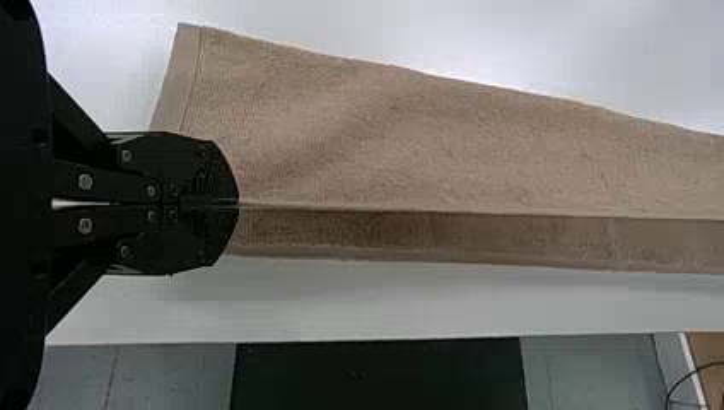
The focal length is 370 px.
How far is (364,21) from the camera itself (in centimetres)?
34.1

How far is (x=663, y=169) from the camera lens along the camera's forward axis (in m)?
0.396

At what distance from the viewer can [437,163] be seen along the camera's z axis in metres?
0.309

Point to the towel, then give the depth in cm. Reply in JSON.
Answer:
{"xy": [444, 135], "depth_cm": 32.2}

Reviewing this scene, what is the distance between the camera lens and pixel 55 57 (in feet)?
0.805

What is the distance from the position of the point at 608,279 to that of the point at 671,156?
18.5cm

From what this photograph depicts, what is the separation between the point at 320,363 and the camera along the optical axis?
680mm

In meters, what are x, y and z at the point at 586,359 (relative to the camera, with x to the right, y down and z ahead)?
(0.811, 0.565, 1.324)

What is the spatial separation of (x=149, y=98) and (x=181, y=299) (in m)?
0.141

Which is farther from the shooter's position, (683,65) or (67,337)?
(683,65)

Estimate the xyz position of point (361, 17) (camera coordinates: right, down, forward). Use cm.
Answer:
(-0.1, -17.2, 34.2)

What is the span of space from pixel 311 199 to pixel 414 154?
0.315 feet

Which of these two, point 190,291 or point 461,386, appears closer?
point 190,291

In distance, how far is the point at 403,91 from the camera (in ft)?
1.049

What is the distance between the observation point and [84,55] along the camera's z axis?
0.823ft

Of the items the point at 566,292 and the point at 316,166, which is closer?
the point at 316,166

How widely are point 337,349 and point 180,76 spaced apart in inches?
22.51

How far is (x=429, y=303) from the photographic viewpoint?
274 millimetres
